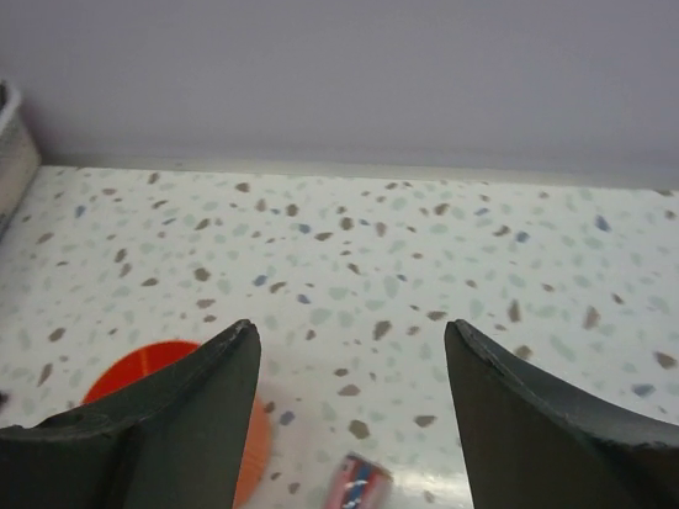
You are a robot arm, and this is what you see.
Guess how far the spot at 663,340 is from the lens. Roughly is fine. Its depth is about 0.45 m.
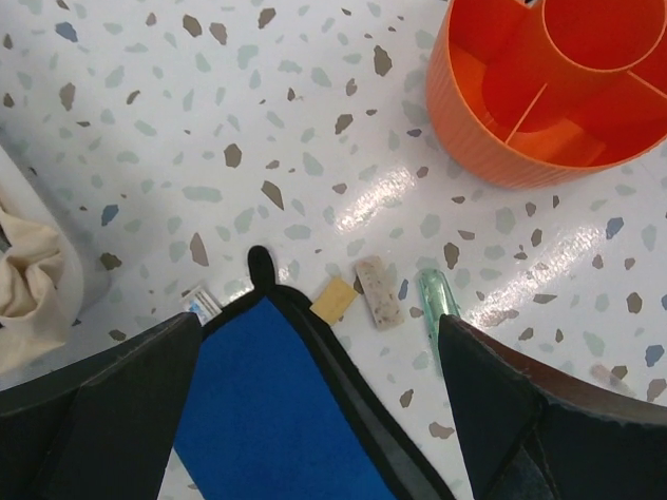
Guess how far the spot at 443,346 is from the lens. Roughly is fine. Its depth is about 0.14 m.
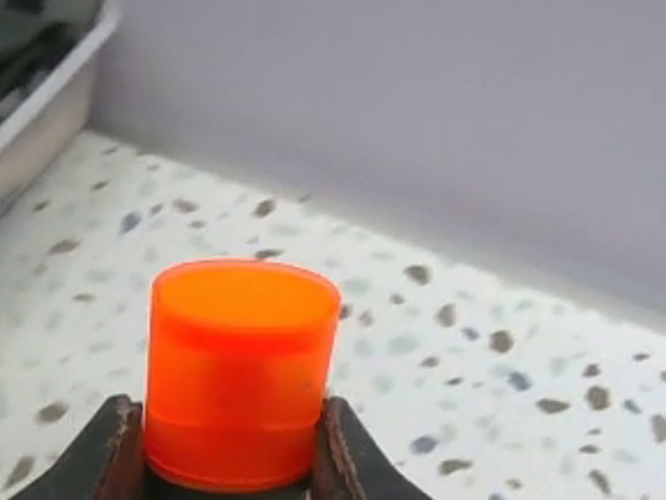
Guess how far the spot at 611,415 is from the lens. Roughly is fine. Its depth is about 0.59 m.
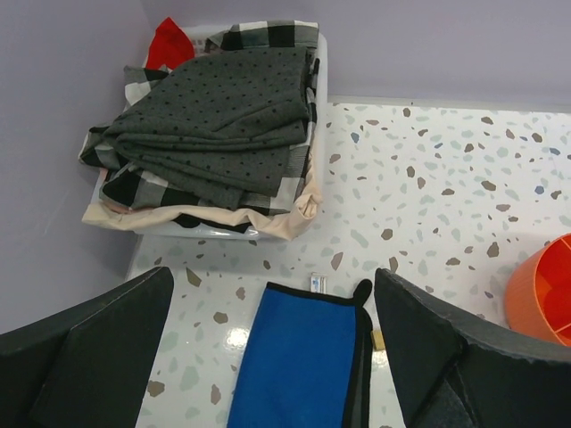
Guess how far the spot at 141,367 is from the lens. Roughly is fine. Its depth is about 0.12 m.
